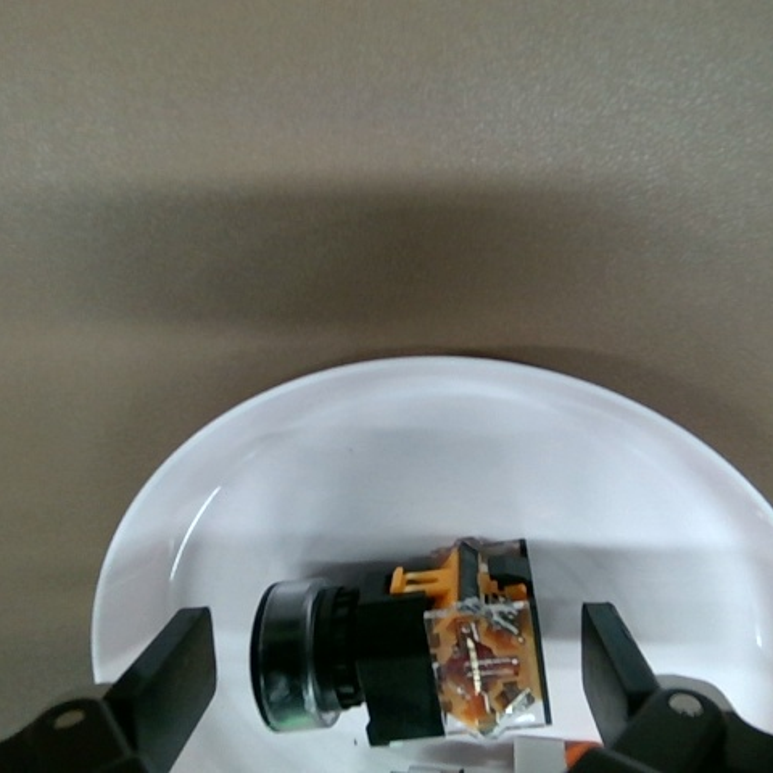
Query: The pink plate near [467, 395] on the left side of the tool?
Result: No.
Query: Report the depth value at the pink plate near [467, 395]. Report lengths in centimeters. Number only.
Result: 14
Query: In this image, how far are the gripper's fingertips from the orange switch near [401, 654]? Report lengths in centimeters. Number only.
Result: 3
